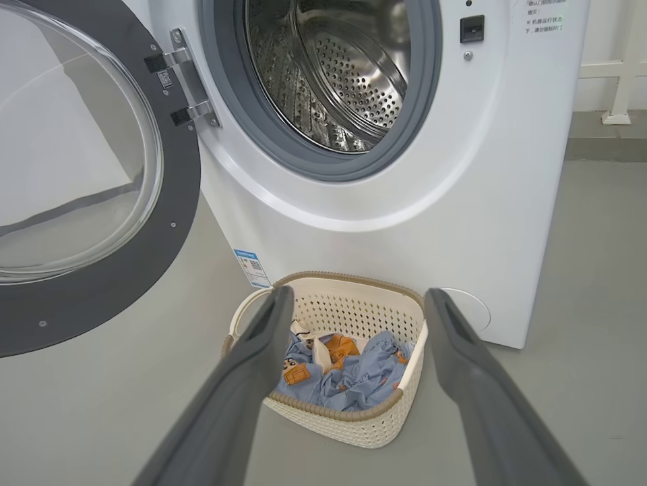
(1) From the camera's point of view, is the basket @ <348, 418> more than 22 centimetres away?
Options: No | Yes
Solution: Yes
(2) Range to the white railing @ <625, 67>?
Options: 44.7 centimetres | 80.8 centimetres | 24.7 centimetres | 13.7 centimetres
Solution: 80.8 centimetres
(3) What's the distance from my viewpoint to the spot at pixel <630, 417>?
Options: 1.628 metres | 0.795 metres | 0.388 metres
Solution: 0.388 metres
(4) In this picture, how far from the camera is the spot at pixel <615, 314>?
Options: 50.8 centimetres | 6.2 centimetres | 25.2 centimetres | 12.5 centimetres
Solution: 50.8 centimetres
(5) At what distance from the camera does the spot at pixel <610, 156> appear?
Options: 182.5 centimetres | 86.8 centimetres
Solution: 86.8 centimetres
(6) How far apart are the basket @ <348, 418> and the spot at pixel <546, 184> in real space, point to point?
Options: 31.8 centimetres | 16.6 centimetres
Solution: 31.8 centimetres
